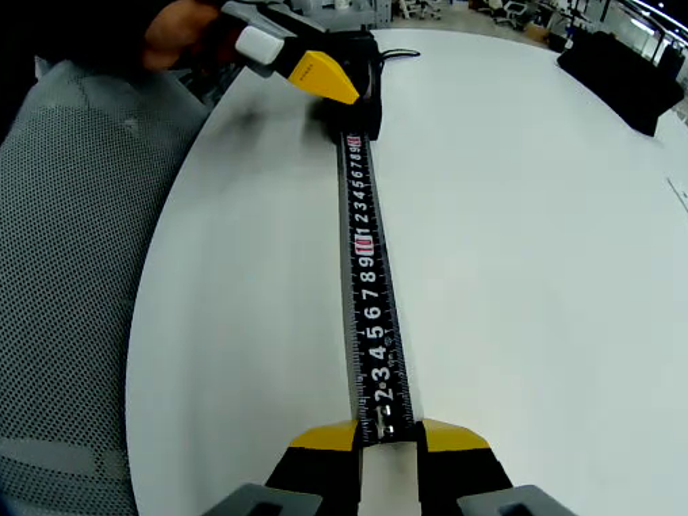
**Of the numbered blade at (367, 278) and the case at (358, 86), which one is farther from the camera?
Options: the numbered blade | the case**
the case

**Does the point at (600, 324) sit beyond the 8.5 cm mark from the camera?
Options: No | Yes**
Yes

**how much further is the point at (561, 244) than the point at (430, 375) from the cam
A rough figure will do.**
3 cm

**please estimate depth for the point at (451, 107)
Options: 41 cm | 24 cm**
24 cm

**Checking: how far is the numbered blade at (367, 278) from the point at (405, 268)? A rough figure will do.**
3 cm

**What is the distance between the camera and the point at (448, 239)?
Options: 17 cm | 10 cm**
17 cm

